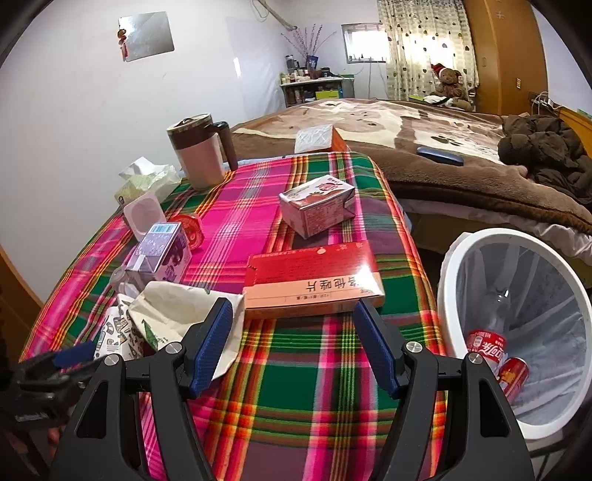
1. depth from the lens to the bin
147 mm
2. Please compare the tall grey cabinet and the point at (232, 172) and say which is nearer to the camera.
This image doesn't seem to have a tall grey cabinet in it.
